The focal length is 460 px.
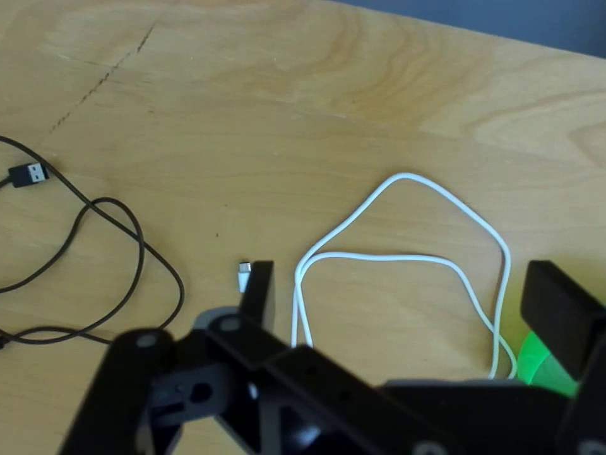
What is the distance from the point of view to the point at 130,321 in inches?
14.57

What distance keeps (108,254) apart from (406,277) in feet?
0.741

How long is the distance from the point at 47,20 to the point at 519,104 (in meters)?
0.314

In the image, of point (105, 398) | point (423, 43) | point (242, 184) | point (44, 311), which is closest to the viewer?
point (105, 398)

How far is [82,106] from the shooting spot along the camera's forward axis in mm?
321

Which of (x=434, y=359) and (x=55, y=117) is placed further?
(x=434, y=359)

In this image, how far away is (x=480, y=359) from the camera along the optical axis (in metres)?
0.360

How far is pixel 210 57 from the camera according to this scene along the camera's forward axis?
30.6 cm

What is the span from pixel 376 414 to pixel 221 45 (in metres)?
0.280

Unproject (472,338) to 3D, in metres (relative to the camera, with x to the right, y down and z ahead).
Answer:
(0.131, 0.086, 0.356)

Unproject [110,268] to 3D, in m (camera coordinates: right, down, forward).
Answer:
(-0.148, 0.031, 0.357)

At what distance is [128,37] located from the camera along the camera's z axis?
1.002 feet

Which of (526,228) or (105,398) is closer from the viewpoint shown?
(105,398)

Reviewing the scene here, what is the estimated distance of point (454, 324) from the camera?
354 millimetres

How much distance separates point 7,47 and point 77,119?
6.1 centimetres

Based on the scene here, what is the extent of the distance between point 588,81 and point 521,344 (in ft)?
0.626

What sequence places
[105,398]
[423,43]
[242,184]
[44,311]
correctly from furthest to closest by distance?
1. [44,311]
2. [242,184]
3. [423,43]
4. [105,398]

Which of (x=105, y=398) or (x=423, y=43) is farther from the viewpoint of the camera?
(x=423, y=43)

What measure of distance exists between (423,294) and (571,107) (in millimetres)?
162

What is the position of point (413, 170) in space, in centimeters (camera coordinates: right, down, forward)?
(7.7, -3.9, 32.2)

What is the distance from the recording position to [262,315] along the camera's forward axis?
0.126m

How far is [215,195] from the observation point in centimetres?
33.5

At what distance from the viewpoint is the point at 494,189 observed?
12.69 inches
